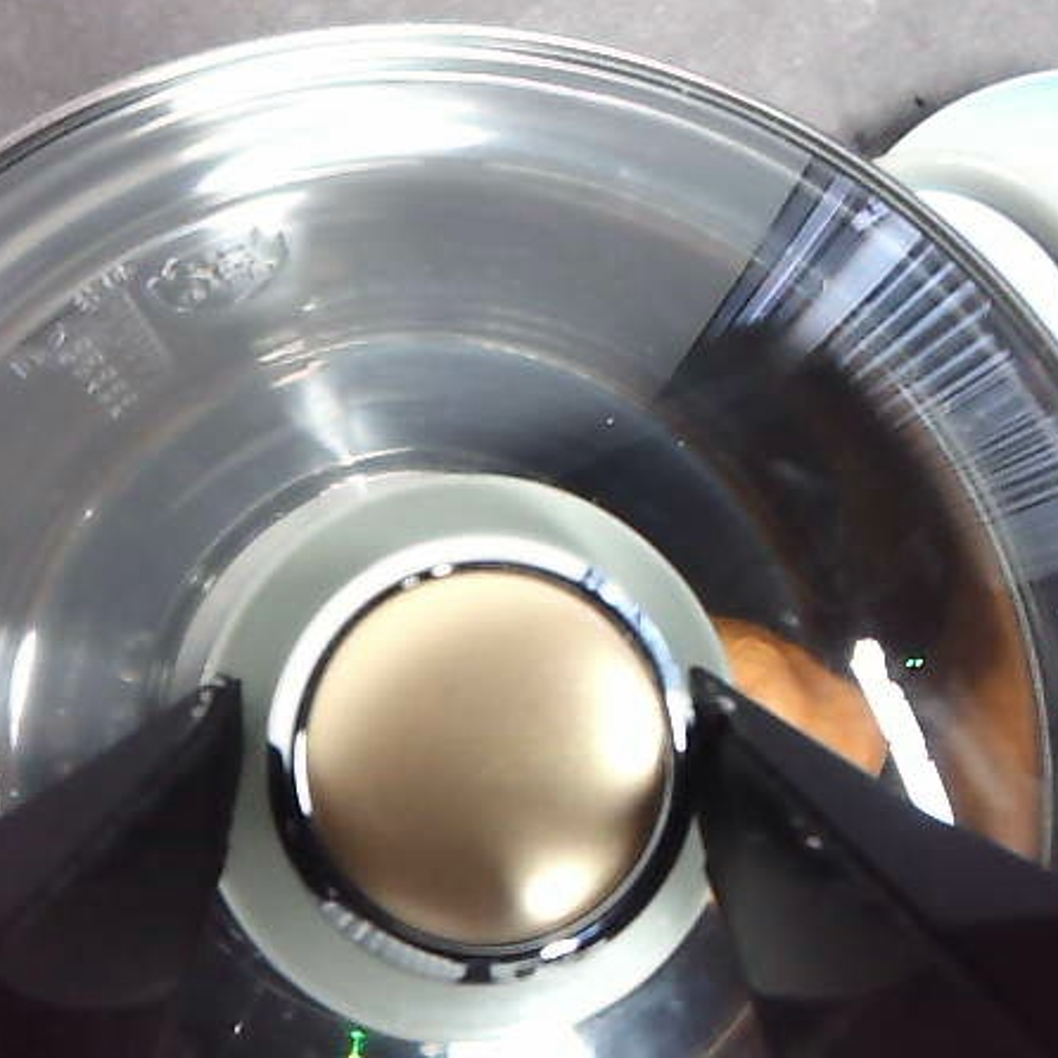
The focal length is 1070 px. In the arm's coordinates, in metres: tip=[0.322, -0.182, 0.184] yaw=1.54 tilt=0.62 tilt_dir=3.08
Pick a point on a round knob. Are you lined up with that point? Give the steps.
Round knob: pixel (487, 755)
Where the gripper would land if it went straight down: (460, 707)
Offset right in the picture ~ 0.003 m
Offset up in the picture ~ -0.006 m
Picture right, in the arm's axes = (cos(yaw), sin(yaw)) = (cos(1.54), sin(1.54)) = (0.031, 1.000)
Picture up, in the arm's axes = (-sin(yaw), cos(yaw)) = (-1.000, 0.031)
Move = offset right * picture right + offset up * picture up = 0.003 * (0.031, 1.000) + (-0.006) * (-1.000, 0.031) = (0.006, 0.003) m
Target = tip + move = (0.322, -0.182) + (0.006, 0.003) = (0.328, -0.179) m
Distance to move = sqrt(0.006**2 + 0.003**2) = 0.007 m
Lined up (within 0.02 m)? 0.007 < 0.02, so yes
